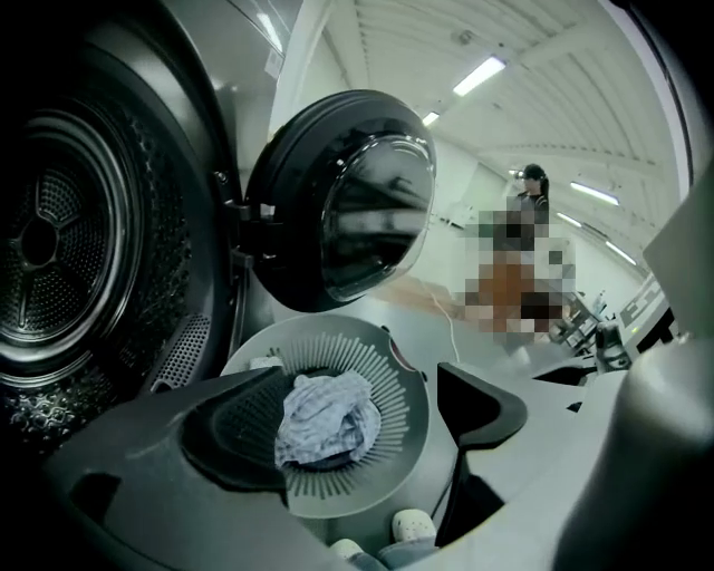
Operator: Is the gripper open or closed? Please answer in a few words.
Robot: The gripper is open.
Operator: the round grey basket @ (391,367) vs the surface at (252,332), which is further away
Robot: The round grey basket @ (391,367)
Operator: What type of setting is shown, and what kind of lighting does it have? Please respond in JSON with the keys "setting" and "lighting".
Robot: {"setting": "indoor room", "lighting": "bright ceiling strip lights"}
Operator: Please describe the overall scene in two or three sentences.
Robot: A front-loading laundry machine with a perforated metal drum stands on the left with its round door open. Below the door is a round grey slotted basket holding a crumpled, light-coloured cloth. In the background, a person with dark hair is visible in a bright room, with a pixelated area covering part of the view.
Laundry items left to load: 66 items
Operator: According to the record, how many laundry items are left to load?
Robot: There are 66 items left to load.
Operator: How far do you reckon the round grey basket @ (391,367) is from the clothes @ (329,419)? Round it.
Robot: 18 cm
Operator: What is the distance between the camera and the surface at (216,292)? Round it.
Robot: 20 cm
